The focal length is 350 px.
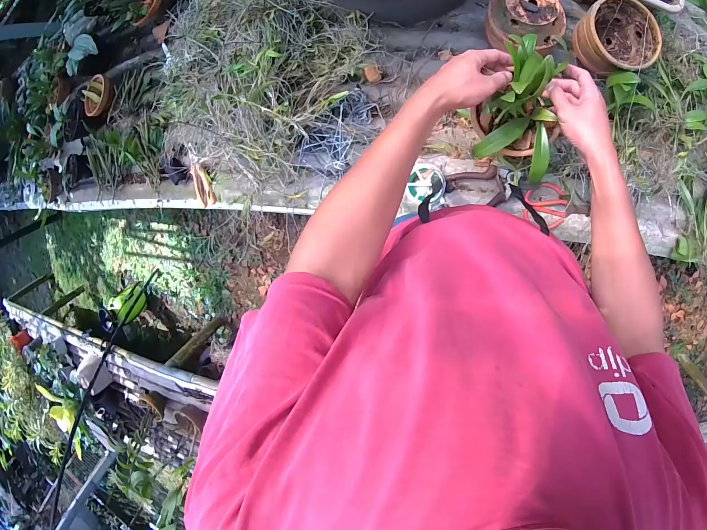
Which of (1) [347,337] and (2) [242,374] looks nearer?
(2) [242,374]

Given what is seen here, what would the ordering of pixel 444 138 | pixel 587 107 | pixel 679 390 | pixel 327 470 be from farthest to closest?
pixel 444 138
pixel 587 107
pixel 679 390
pixel 327 470

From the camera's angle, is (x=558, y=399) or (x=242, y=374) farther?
(x=242, y=374)

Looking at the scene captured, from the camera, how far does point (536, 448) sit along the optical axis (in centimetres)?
15.1

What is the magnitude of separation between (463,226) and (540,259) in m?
0.096

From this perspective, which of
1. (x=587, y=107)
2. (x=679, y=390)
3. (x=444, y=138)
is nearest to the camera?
(x=679, y=390)

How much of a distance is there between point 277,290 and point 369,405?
0.506 ft

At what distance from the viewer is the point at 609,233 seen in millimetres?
321

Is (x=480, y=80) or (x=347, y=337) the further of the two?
(x=480, y=80)

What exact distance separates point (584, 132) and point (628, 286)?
0.650 ft

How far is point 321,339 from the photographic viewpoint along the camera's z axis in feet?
0.909

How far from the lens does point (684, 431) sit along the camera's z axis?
153 millimetres

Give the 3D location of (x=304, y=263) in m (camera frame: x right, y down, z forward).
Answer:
(-0.047, -0.001, 0.330)

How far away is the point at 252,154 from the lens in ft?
2.161

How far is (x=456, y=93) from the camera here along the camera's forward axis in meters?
0.347

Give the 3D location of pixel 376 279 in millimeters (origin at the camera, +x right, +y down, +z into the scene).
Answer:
(28, 17, 424)

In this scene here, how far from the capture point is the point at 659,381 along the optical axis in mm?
212

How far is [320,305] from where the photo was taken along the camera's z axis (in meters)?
0.302

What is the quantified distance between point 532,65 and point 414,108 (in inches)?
8.09

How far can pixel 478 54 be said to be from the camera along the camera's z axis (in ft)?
1.161

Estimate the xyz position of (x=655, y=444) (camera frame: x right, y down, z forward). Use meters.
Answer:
(0.198, 0.130, 0.144)

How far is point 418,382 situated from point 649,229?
774 millimetres

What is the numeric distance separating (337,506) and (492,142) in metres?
0.467
